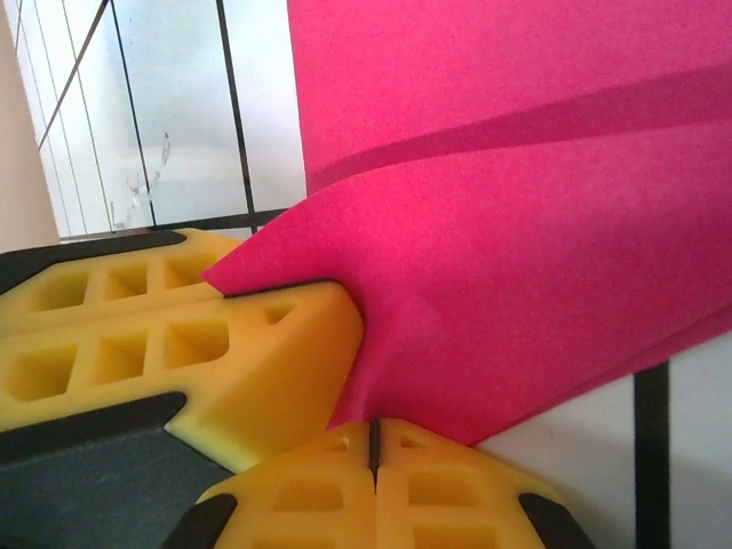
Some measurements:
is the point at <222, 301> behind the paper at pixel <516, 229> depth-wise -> Yes
